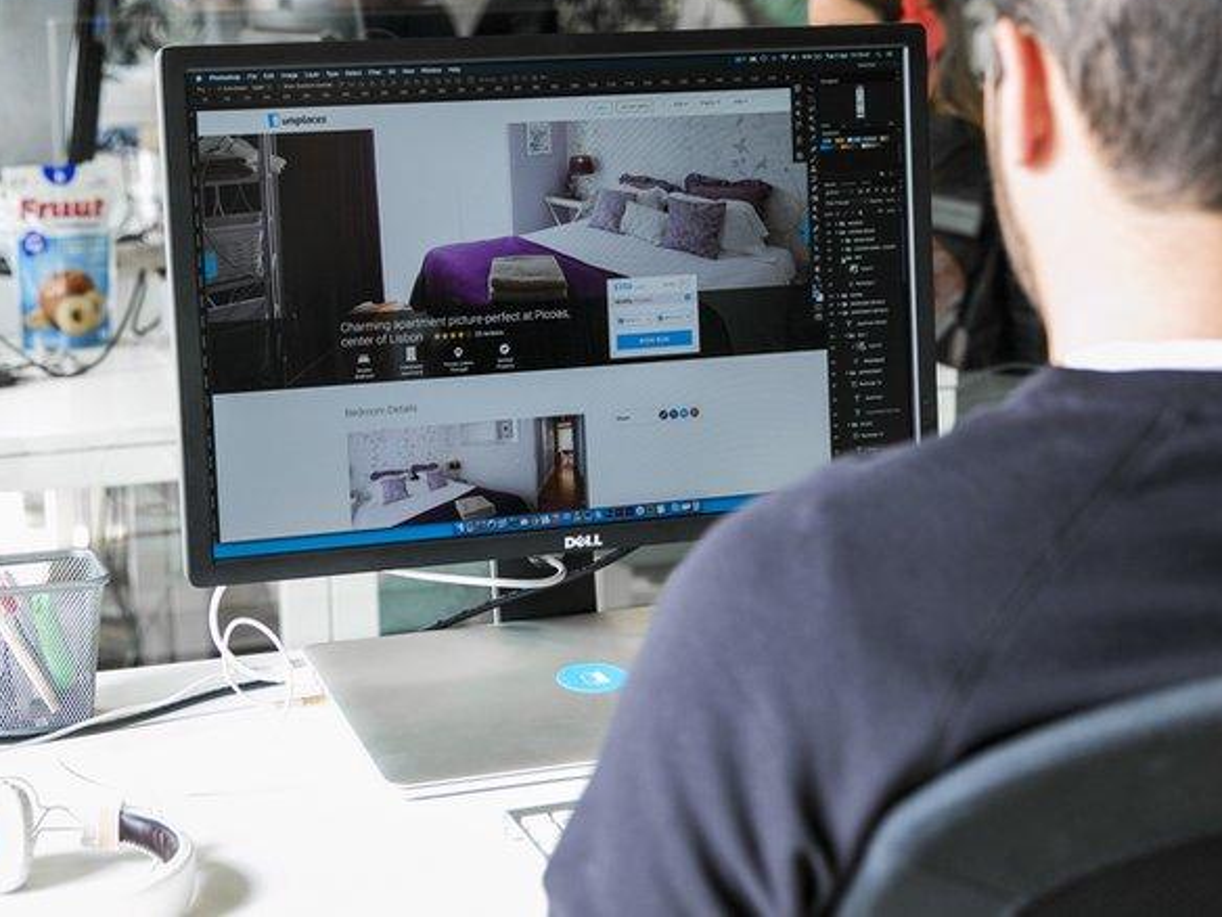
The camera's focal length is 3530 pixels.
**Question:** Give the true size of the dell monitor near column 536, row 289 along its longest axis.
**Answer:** It comes to about 0.49 meters.

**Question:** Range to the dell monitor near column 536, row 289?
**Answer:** It's 2.30 meters away.

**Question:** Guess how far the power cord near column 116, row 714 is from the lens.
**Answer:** 2.33 meters, roughly.

